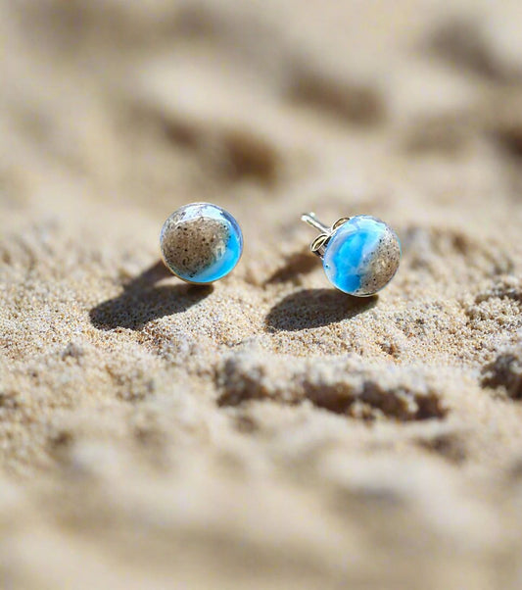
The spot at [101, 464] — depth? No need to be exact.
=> 7 centimetres, roughly.
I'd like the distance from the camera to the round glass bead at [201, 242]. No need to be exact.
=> Its depth is about 9 centimetres.
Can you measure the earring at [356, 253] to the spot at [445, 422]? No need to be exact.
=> Just about 2 centimetres.
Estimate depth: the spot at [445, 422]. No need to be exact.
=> It's 7 centimetres away.
